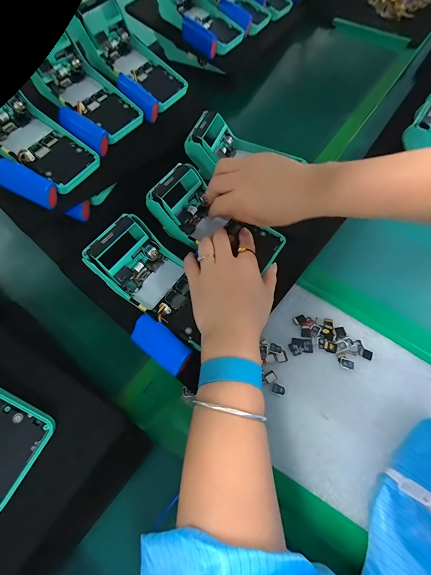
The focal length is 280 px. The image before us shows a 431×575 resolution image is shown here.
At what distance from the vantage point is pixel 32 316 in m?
0.349

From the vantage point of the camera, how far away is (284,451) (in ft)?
0.930

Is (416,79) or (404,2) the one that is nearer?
(416,79)

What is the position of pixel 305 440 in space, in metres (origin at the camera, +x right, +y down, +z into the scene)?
(0.093, 0.158, 0.289)

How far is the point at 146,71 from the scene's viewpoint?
1.455ft

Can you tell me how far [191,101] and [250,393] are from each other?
45.7cm

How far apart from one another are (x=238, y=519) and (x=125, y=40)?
61.4 centimetres

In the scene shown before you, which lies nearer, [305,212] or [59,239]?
[305,212]

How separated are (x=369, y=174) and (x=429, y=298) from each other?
0.185 meters

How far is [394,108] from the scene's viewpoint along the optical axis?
543 mm

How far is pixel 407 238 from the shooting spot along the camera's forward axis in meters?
0.345

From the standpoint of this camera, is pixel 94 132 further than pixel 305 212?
Yes

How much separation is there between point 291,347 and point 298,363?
0.020 metres

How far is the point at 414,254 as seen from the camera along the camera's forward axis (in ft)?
1.139

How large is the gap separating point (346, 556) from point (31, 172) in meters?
0.515

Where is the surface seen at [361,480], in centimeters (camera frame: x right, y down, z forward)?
(14.2, 18.7, 27.2)

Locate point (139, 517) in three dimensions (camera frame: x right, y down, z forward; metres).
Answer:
(-0.079, 0.239, 0.291)

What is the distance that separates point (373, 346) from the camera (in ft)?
1.086

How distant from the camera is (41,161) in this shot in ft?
1.176

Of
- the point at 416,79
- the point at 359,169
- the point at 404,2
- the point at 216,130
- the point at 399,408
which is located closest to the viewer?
the point at 359,169

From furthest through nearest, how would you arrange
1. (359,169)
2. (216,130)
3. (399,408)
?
(216,130)
(399,408)
(359,169)

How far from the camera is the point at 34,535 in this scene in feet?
0.874

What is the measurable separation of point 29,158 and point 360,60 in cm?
77.7
